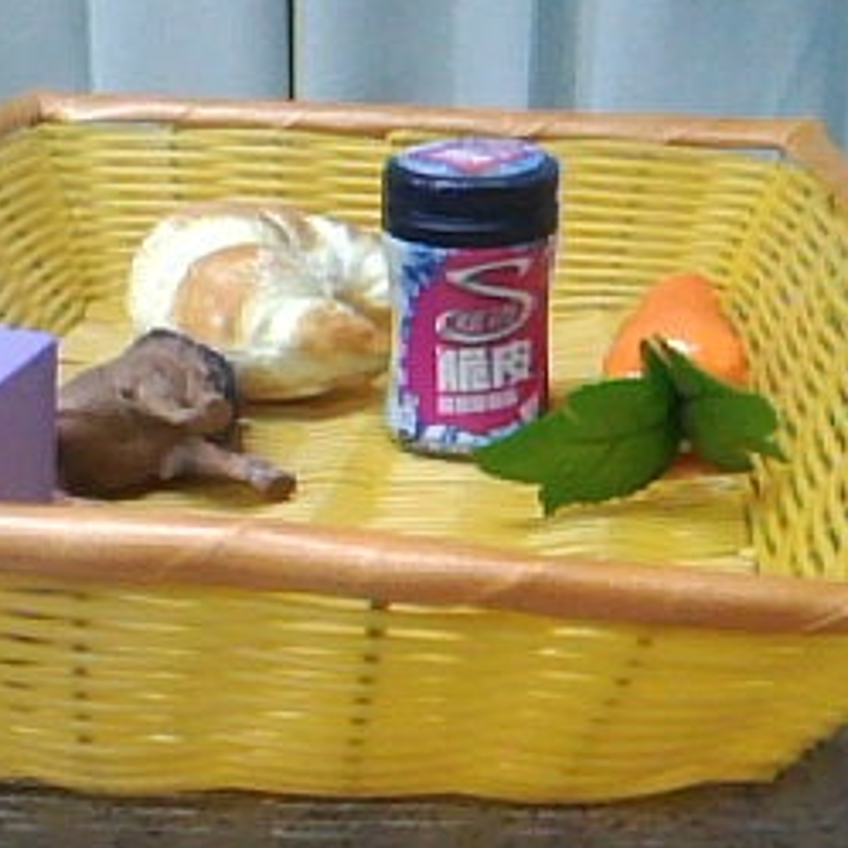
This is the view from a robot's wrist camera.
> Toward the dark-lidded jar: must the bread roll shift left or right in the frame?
Right
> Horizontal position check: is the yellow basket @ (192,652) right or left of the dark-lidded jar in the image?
Left
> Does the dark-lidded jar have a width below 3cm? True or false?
False
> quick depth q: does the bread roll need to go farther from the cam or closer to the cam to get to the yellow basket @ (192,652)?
Closer
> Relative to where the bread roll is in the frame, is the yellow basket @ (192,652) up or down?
Down
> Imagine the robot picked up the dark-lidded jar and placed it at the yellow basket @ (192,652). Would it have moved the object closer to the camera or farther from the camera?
Closer
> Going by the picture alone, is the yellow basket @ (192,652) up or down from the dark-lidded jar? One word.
Down
